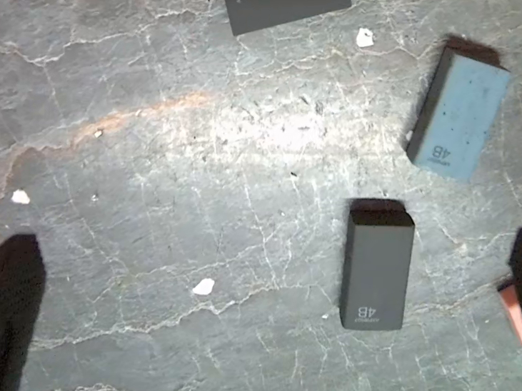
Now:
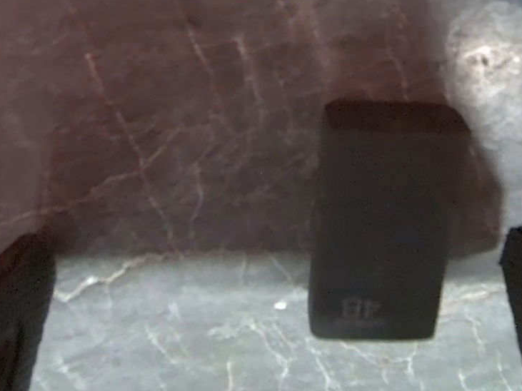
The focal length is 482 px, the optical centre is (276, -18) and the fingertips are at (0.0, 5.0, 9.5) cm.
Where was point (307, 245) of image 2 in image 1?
[339, 282]
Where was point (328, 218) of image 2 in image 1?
[352, 266]
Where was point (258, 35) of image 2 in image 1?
[321, 180]
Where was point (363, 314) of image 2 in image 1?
[368, 315]
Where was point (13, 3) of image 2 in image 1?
[217, 166]
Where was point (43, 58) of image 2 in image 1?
[226, 190]
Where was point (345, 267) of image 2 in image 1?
[359, 291]
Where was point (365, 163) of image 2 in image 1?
[369, 240]
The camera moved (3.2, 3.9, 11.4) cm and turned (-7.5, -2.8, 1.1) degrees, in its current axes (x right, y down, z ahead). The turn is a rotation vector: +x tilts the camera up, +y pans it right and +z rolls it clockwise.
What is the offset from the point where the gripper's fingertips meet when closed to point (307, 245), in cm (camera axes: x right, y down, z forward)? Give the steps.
Same point in image 1: (339, 282)
Lens distortion: small
Without the rotation = (339, 282) rotated by (7.5, 2.8, -1.1) degrees = (363, 201)
Parallax in x = 363 - 307 = 56 px
Pixels from centre = 363 - 276 = 87 px
Depth = (focal length · move right - pixels from centre · move ahead) / parallax = (482 · 3.2 - 87 · 11.4) / 56 = (1542.4 - 991.8) / 56 = 550.6 / 56 = 9.8 cm
Right of the camera ≈ 0.6 cm
Down from the camera ≈ 5.0 cm
From the fingertips = (right, down, depth) - fingertips = (0.6, 5.0, 9.8) - (0.0, 5.0, 9.5) = (0.6, 0.0, 0.3) cm
Between the fingers? yes
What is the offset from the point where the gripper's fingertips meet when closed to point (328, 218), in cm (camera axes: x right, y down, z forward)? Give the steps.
Same point in image 1: (352, 266)
Lens distortion: small
Without the rotation = (352, 266) rotated by (7.5, 2.8, -1.1) degrees = (375, 187)
Parallax in x = 375 - 328 = 47 px
Pixels from centre = 375 - 276 = 99 px
Depth = (focal length · move right - pixels from centre · move ahead) / parallax = (482 · 3.2 - 99 · 11.4) / 47 = (1542.4 - 1128.6) / 47 = 413.8 / 47 = 8.8 cm
Right of the camera ≈ 0.9 cm
Down from the camera ≈ 4.0 cm
From the fingertips = (right, down, depth) - fingertips = (0.9, 4.0, 8.8) - (0.0, 5.0, 9.5) = (0.9, -1.0, -0.7) cm
Between the fingers? maybe
